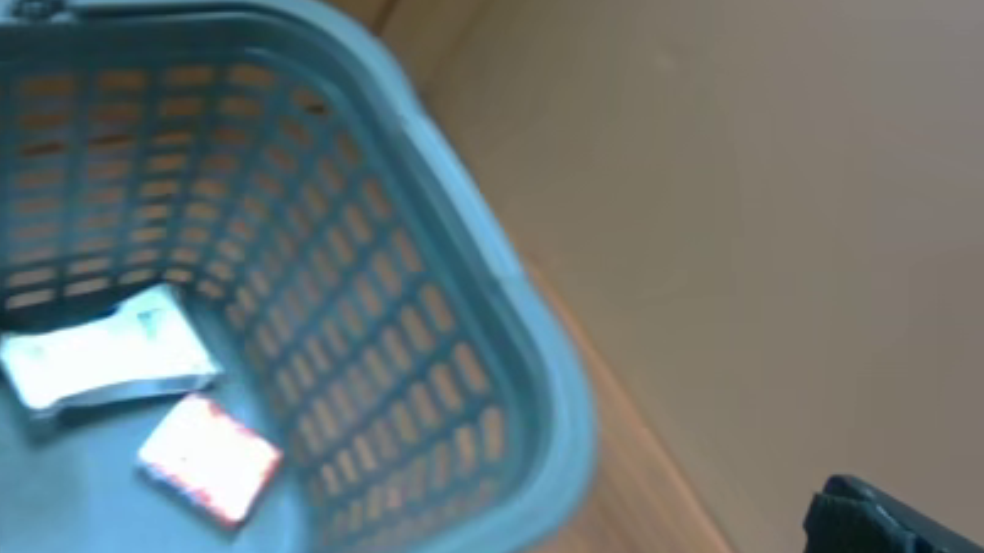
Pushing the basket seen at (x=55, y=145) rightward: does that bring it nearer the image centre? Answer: Yes
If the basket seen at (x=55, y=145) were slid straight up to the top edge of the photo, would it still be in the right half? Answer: No
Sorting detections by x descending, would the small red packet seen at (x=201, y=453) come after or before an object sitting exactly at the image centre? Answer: After
